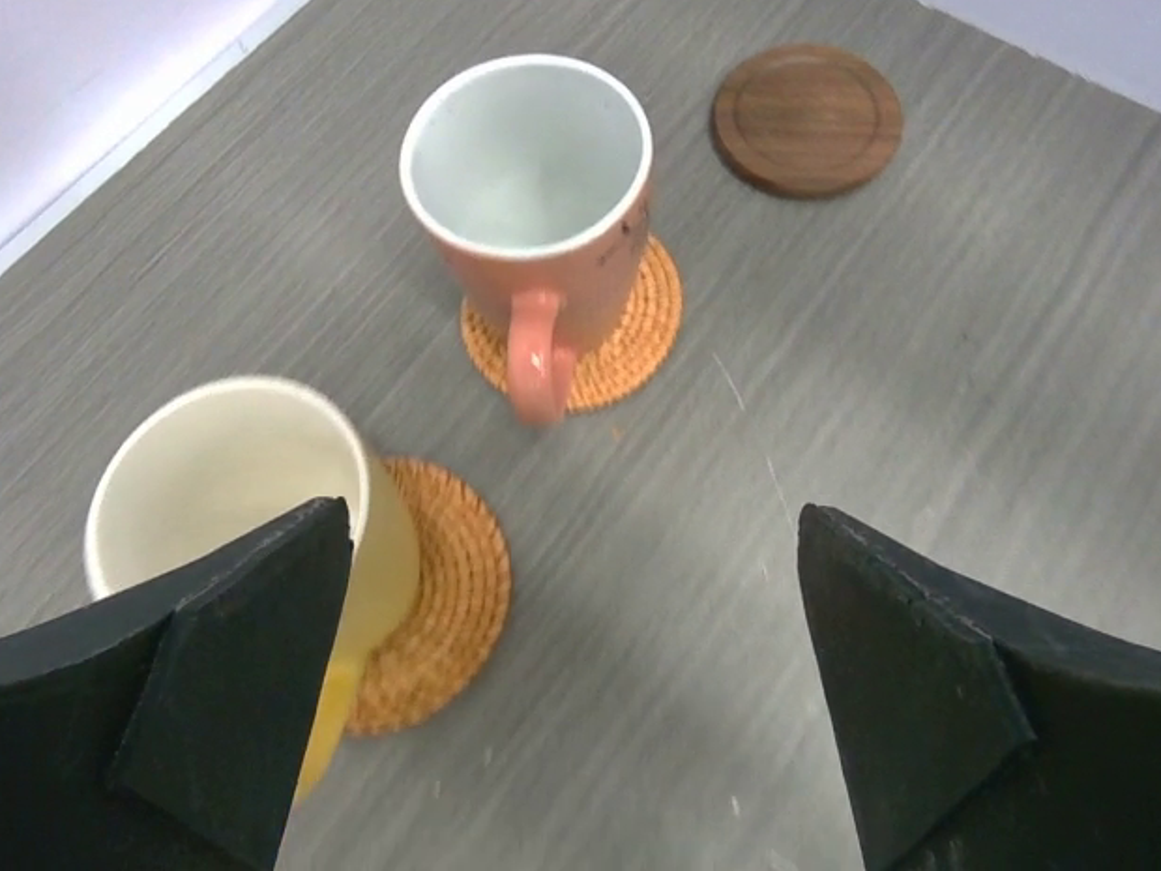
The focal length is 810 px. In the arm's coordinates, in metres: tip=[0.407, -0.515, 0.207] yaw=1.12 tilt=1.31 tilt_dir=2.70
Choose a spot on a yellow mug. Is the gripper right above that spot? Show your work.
Yellow mug: pixel (233, 489)
Where the gripper would land: (608, 669)
Error right in the picture ≈ -0.117 m
Error up in the picture ≈ 0.045 m
Picture right, in the arm's axes = (cos(yaw), sin(yaw)) = (cos(1.12), sin(1.12)) = (0.436, 0.900)
Picture up, in the arm's axes = (-sin(yaw), cos(yaw)) = (-0.900, 0.436)
Move = error right · picture right + error up · picture up = -0.117 · (0.436, 0.900) + 0.045 · (-0.900, 0.436) = (-0.092, -0.086) m
New position = tip + move = (0.407, -0.515) + (-0.092, -0.086) = (0.315, -0.601) m
Length of the move = √((-0.092)² + (-0.086)²) = 0.126 m
Lined up (within 0.02 m)? 0.126 ≥ 0.02, so no
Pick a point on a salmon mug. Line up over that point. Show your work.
Salmon mug: pixel (532, 178)
Where the gripper would land: (608, 669)
Error right in the picture ≈ -0.025 m
Error up in the picture ≈ 0.175 m
Picture right, in the arm's axes = (cos(yaw), sin(yaw)) = (cos(1.12), sin(1.12)) = (0.436, 0.900)
Picture up, in the arm's axes = (-sin(yaw), cos(yaw)) = (-0.900, 0.436)
Move = error right · picture right + error up · picture up = -0.025 · (0.436, 0.900) + 0.175 · (-0.900, 0.436) = (-0.168, 0.054) m
New position = tip + move = (0.407, -0.515) + (-0.168, 0.054) = (0.239, -0.461) m
Length of the move = √((-0.168)² + 0.054²) = 0.176 m
Lined up to begin with (within 0.02 m)? 0.176 ≥ 0.02, so no
